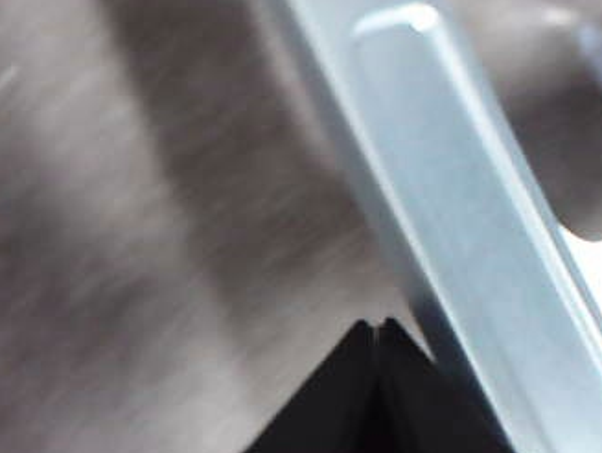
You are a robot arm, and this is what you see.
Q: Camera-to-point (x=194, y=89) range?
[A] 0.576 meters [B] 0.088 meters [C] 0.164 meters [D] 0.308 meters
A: [C]
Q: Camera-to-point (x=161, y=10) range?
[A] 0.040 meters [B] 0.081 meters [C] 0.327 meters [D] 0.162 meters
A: [D]
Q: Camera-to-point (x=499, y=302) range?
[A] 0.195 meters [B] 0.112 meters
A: [B]
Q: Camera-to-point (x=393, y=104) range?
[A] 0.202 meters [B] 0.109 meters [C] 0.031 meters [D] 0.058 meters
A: [B]
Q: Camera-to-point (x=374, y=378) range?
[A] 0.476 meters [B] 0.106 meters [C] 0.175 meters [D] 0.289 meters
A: [B]
